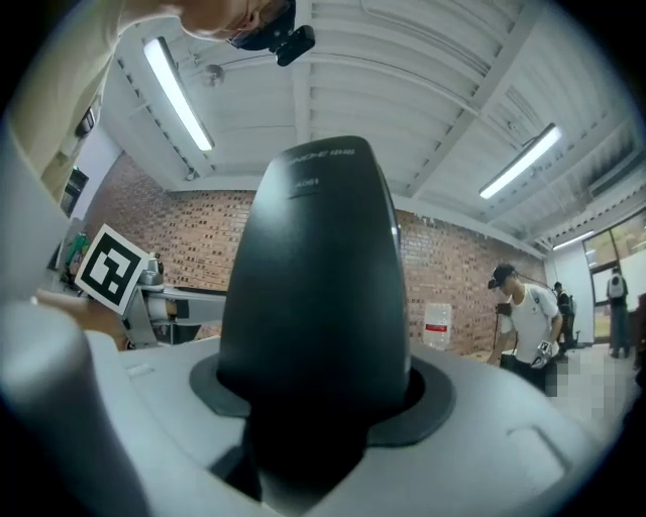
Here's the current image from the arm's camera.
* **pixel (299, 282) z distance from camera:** 6.2 centimetres
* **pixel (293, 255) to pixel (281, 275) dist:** 1.0 centimetres
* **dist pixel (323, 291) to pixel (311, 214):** 3.8 centimetres
